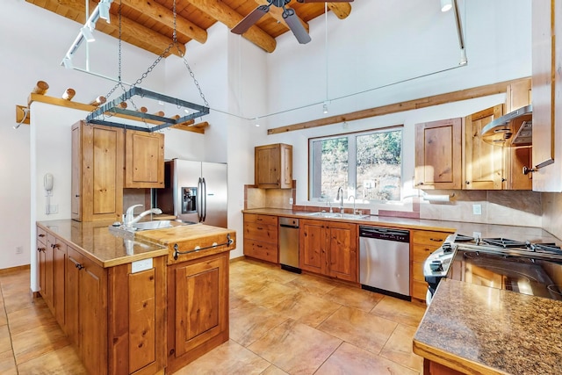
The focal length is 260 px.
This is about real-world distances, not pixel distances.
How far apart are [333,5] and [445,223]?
11.9ft

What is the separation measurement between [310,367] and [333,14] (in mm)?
5065

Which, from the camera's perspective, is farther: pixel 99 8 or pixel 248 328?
pixel 248 328

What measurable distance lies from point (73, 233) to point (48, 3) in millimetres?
4241

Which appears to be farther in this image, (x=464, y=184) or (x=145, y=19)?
(x=145, y=19)

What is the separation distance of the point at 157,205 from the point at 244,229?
1.57 metres

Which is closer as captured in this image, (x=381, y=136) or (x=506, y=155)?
(x=506, y=155)

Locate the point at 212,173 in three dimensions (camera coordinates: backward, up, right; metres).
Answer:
(-4.41, 0.24, -1.18)

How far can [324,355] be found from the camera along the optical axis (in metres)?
2.12

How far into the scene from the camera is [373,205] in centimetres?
393

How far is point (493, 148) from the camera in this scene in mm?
2578

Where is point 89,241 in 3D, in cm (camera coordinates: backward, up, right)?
(-204, -43, -153)

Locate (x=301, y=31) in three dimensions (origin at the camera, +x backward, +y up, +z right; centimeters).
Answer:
(-270, 165, 22)

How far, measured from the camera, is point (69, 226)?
275 cm

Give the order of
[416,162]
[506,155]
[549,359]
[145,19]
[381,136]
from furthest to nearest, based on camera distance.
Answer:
1. [145,19]
2. [381,136]
3. [416,162]
4. [506,155]
5. [549,359]

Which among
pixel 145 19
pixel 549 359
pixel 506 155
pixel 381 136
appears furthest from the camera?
pixel 145 19

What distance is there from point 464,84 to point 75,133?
4889 millimetres

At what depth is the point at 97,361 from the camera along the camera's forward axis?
1604 mm

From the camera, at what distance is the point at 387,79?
12.6 feet

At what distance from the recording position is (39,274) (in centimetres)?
304

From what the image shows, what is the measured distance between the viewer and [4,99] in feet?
12.9

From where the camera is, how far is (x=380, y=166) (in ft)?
13.0

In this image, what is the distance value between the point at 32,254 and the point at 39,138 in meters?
1.44
